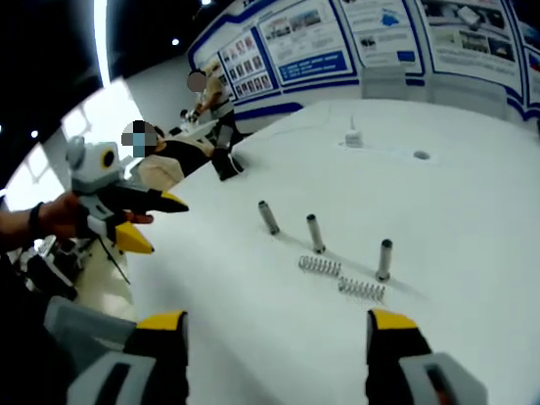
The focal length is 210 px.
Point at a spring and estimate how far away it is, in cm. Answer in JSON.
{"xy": [308, 263], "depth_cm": 25.2}
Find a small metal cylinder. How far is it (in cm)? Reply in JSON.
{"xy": [317, 241], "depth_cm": 24.8}
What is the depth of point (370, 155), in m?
0.41
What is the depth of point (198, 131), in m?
1.83
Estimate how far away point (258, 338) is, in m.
0.19
